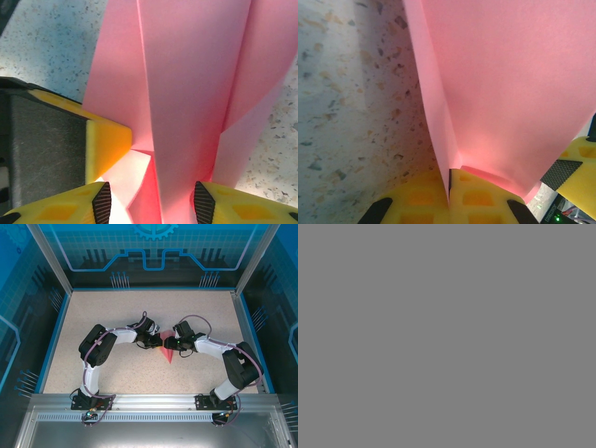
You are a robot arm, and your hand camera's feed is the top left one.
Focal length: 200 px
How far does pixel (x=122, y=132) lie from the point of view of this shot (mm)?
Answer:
about 125 millimeters
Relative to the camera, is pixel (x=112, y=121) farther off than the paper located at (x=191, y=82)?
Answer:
yes
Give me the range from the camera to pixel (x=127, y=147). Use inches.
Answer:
about 5.3 inches
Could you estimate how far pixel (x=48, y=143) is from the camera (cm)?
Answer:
about 9.4 centimeters
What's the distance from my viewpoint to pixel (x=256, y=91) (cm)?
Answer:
about 10.5 centimeters
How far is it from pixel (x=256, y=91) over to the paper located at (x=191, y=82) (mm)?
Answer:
about 34 millimeters
